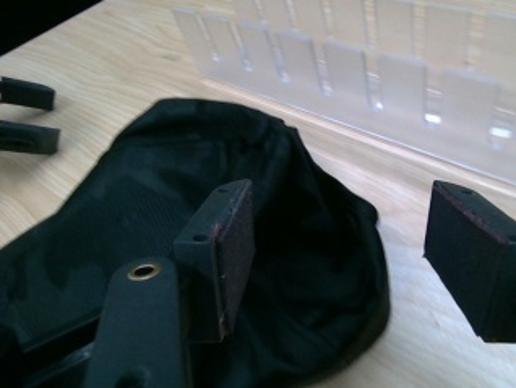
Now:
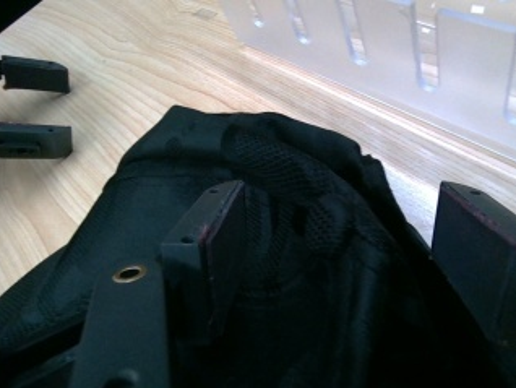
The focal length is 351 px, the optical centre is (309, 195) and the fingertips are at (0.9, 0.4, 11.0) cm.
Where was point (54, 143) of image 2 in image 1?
[45, 141]
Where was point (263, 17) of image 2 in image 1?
[220, 55]
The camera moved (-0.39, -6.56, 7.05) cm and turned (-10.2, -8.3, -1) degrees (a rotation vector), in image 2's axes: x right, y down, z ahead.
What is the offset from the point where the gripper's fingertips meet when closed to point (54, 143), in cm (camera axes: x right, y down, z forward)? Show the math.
Same point in image 1: (45, 141)
Lens distortion: small
Corrected for the turn = (45, 141) rotated by (10.2, 8.3, 1) degrees = (110, 79)
Shift in y = 79 - 143 = -64 px
Pixels from centre = 79 - 195 = -116 px
Depth = (focal length * move down - pixels from centre * move ahead) / shift = (351 * (-6.56) - (-116) * 7.05) / (-64) = (-2302.56 - (-817.8)) / (-64) = -1484.76 / (-64) = 23.2 cm
Right of the camera: about -17.1 cm
Down from the camera: about -3.4 cm
Offset = (right, down, depth) - fingertips = (-17.1, -3.4, 23.2) - (0.9, 0.4, 11.0) = (-18.0, -3.8, 12.2) cm
If I closed now, would that point be between the fingertips? no
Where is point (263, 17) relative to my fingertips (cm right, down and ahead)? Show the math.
Same point in image 1: (220, 55)
Lens distortion: small
Corrected for the turn = (220, 55) rotated by (10.2, 8.3, 1) degrees = (270, -20)
Shift in y = -20 - 17 = -37 px
Pixels from centre = -20 - 195 = -215 px
Depth = (focal length * move down - pixels from centre * move ahead) / shift = (351 * (-6.56) - (-215) * 7.05) / (-37) = (-2302.56 - (-1515.75)) / (-37) = -786.81 / (-37) = 21.3 cm
Right of the camera = (x - centre x) * depth / focal length = (263 - 309) * 21.3 / 351 = -2.8 cm
Down from the camera = (y - centre y) * depth / focal length = (17 - 195) * 21.3 / 351 = -10.8 cm
Offset = (right, down, depth) - fingertips = (-2.8, -10.8, 21.3) - (0.9, 0.4, 11.0) = (-3.7, -11.2, 10.3) cm
If I closed now, would that point be between the fingertips? no
